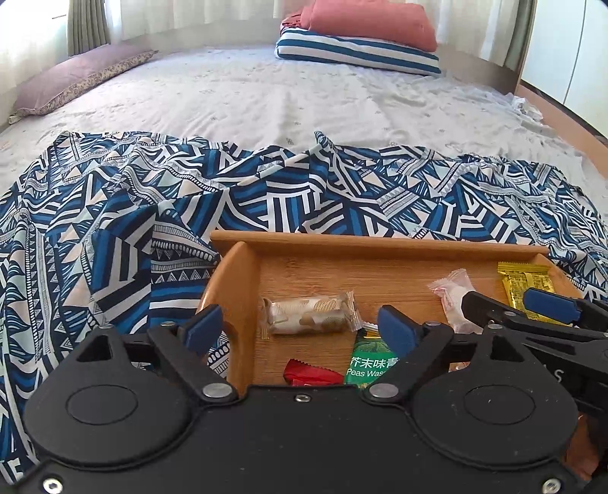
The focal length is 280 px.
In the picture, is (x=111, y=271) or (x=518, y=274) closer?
(x=111, y=271)

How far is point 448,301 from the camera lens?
0.20 meters

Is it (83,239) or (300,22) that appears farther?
(300,22)

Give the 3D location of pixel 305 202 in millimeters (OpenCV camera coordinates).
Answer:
(3, -36, 278)

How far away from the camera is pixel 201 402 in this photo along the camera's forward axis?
55 millimetres

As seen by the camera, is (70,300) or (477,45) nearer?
(70,300)

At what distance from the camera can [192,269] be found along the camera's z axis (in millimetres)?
223

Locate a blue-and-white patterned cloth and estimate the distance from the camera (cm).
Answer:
(113,236), 19.7 cm

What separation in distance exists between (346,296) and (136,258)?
6.83 inches

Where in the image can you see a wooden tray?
(372, 243)

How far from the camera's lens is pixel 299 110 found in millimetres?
497

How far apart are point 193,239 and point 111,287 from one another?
81mm

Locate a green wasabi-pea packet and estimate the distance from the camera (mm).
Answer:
(370, 360), 157 mm

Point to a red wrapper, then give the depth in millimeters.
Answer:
(312, 376), 155 millimeters

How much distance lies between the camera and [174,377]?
67 mm

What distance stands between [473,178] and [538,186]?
8.10 inches

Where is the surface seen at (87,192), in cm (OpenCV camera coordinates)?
(-27.7, -6.0, 28.5)

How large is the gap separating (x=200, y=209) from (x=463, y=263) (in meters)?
0.26

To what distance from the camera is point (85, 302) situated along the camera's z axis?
0.590 feet

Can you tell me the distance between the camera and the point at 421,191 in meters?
0.33

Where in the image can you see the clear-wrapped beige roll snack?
(310, 313)

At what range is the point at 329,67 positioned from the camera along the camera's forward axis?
796mm
